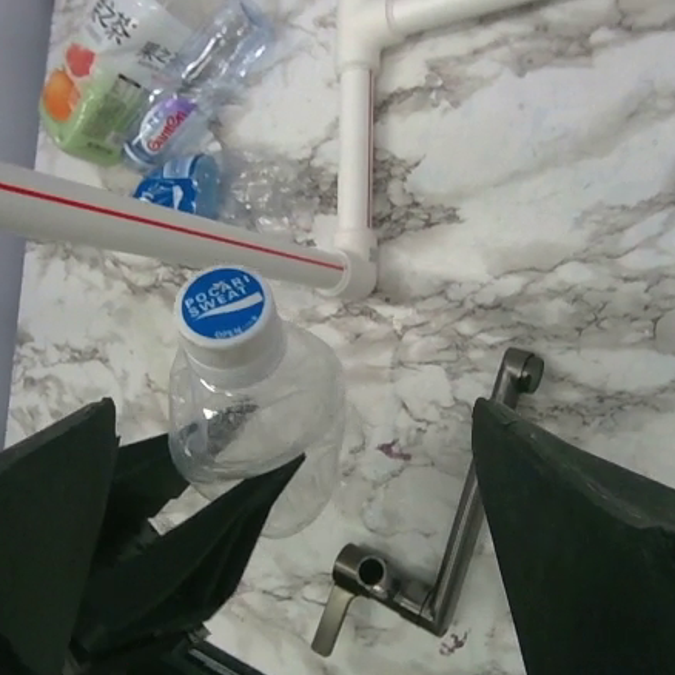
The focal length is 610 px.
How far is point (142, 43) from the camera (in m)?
0.522
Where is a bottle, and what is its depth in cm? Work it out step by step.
Pixel: (207, 71)
Opposite edges: (137, 168), (255, 6)
Apparent size = √((255 - 137)² + (168 - 6)²) = 200 px
Real size ≈ 17.9 cm
Depth = focal length · real size / apparent size = 610 · 17.9 / 200 = 54.6 cm
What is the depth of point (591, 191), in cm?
36.9
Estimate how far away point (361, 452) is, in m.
0.452
